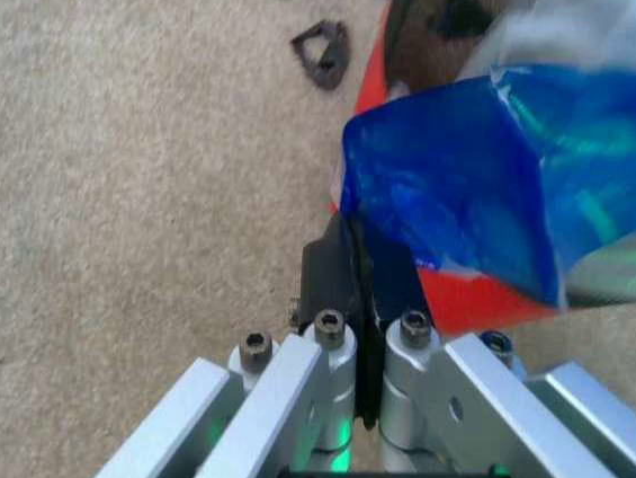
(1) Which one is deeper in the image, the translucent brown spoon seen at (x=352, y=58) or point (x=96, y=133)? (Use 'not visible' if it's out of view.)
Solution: not visible
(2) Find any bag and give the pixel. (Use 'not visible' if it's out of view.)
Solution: (x=466, y=173)
